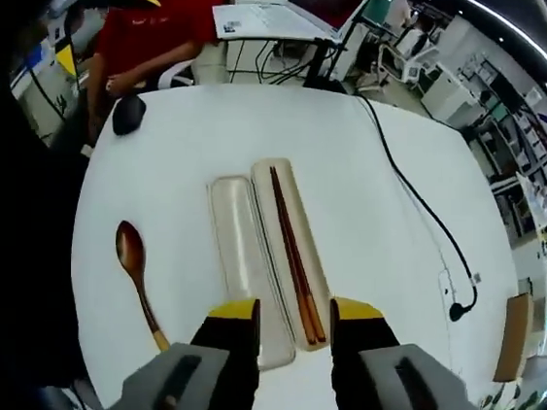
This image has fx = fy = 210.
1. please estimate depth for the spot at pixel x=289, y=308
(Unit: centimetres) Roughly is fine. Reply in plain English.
From the viewpoint of this photo, the spot at pixel x=289, y=308 is 20 cm away.
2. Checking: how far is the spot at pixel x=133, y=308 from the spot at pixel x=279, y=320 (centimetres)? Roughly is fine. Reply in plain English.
The actual distance between the spot at pixel x=133, y=308 and the spot at pixel x=279, y=320 is close to 17 cm.
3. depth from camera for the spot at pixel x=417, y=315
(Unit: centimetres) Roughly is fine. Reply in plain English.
Along the camera's viewing axis, the spot at pixel x=417, y=315 is 22 cm out.
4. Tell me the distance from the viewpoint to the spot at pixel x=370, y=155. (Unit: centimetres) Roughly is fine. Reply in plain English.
Seen from the camera, the spot at pixel x=370, y=155 lies at a depth of 35 cm.
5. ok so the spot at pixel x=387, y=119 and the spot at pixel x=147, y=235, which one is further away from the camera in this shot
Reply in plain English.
For the spot at pixel x=387, y=119 versus the spot at pixel x=147, y=235, the deeper object is the spot at pixel x=387, y=119.
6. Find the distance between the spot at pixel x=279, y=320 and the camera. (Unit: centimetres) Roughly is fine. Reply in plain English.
The range from the camera to the spot at pixel x=279, y=320 is 20 cm.
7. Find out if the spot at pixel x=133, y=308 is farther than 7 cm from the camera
Yes.
